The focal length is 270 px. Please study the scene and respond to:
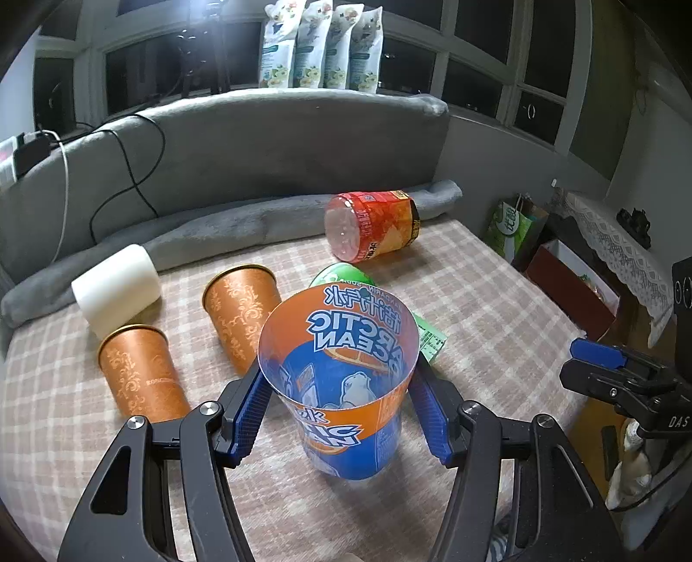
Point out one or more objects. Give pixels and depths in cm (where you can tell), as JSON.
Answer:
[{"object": "plaid blanket", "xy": [498, 311], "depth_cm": 28.6}, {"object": "grey cushion", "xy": [260, 143], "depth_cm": 29.2}, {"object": "clear orange-and-blue Arctic Ocean cup", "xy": [342, 381]}, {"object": "white roll", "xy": [115, 288], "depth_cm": 18.8}]

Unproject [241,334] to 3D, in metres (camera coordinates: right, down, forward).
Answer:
(-0.071, 0.033, 0.179)

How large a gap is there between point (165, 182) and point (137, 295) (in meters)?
0.151

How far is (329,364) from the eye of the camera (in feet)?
0.449

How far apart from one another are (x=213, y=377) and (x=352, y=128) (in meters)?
0.355

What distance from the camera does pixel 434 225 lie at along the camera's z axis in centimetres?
41.8

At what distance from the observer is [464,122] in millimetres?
395

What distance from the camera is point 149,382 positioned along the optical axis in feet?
0.451

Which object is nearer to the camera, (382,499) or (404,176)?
(382,499)

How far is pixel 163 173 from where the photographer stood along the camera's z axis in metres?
0.254

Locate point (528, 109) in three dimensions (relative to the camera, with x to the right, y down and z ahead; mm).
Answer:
(1589, -1514, 1433)

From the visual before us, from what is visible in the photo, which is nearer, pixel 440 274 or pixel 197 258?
pixel 197 258

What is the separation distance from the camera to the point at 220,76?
0.895 ft

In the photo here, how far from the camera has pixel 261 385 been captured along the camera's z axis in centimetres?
9.7

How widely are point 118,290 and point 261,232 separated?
19.0 centimetres

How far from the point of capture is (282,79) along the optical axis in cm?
36.9

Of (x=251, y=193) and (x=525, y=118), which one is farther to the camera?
(x=525, y=118)

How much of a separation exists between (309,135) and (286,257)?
0.169 m
